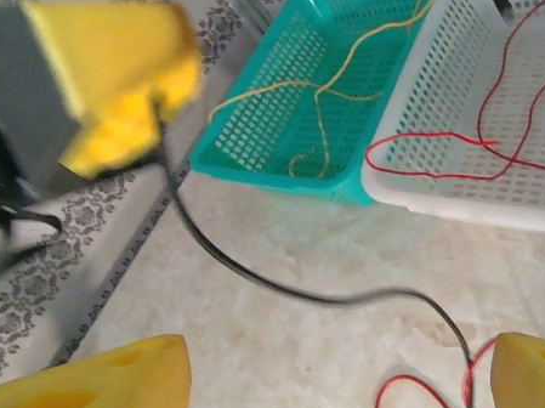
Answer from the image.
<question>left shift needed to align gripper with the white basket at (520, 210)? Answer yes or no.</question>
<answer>No.</answer>
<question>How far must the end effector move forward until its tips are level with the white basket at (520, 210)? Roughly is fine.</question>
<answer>About 24 centimetres along the axis.</answer>
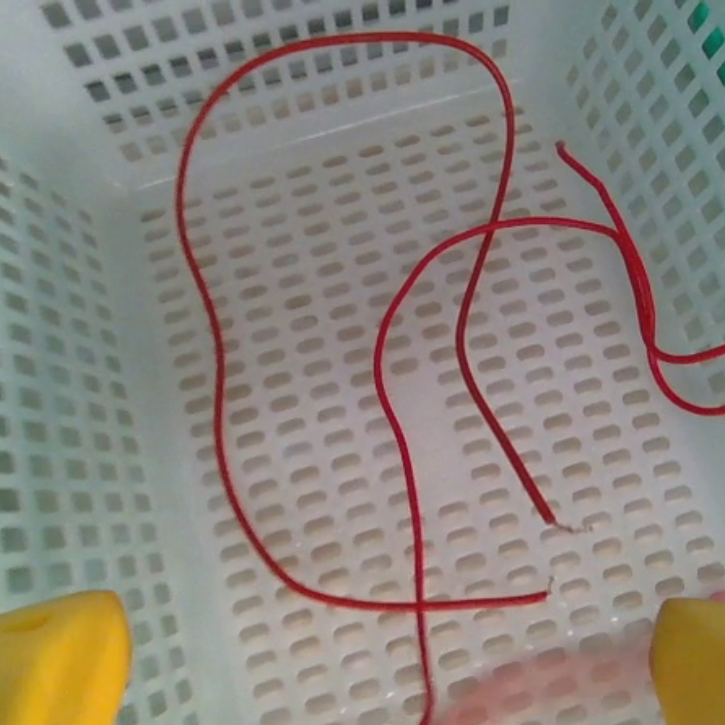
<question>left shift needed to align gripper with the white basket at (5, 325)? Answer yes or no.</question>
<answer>Yes.</answer>
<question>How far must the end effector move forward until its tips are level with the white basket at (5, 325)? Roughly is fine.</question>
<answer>About 11 centimetres along the axis.</answer>
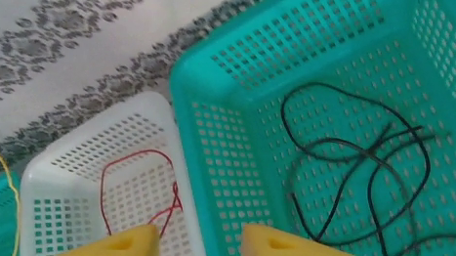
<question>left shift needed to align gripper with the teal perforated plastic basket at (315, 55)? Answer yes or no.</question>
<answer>No.</answer>
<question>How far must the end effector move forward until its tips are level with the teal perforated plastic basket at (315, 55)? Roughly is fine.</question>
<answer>About 33 centimetres along the axis.</answer>
